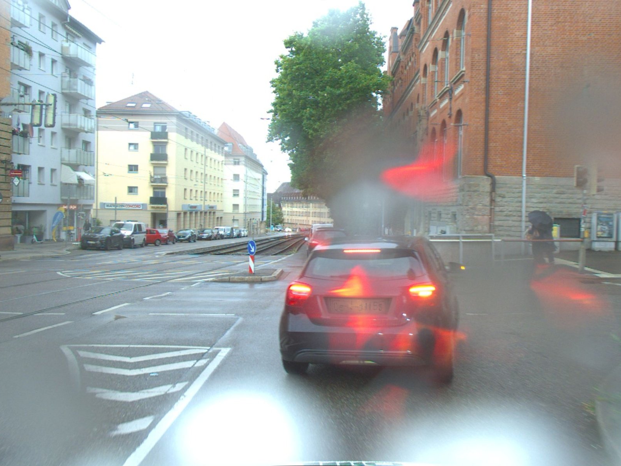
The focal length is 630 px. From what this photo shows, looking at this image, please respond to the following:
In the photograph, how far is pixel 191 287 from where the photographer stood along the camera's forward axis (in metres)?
16.0

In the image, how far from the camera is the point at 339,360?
19.0 ft

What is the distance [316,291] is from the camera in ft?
19.7

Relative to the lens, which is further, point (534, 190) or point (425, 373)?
point (534, 190)

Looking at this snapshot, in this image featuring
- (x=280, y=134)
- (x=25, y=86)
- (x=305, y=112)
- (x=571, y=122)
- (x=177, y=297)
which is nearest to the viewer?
(x=177, y=297)

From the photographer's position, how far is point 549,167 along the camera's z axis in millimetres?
25105

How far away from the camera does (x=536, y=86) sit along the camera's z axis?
25.0 metres

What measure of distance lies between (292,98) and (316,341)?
5105 centimetres

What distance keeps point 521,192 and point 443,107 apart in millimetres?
7804

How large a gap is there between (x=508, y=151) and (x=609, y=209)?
14.6 ft

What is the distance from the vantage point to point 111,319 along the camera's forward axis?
10918mm

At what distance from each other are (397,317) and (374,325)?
220 millimetres

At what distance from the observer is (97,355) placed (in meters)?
7.72

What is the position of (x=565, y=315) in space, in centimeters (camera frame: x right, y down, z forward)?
(447, 137, 1091)

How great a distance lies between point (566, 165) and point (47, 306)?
20450mm

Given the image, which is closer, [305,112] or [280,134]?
[305,112]

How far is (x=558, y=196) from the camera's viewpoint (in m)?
25.1

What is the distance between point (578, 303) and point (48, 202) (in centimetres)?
4396

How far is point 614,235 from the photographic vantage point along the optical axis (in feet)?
80.4

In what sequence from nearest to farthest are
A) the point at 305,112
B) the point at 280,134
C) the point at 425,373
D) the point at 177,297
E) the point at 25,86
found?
the point at 425,373
the point at 177,297
the point at 25,86
the point at 305,112
the point at 280,134

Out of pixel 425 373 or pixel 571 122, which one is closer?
pixel 425 373

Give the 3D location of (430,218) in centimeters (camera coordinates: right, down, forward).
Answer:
(670, -79, 3481)

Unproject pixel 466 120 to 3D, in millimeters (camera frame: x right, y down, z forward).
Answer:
(6499, -4472, 25923)
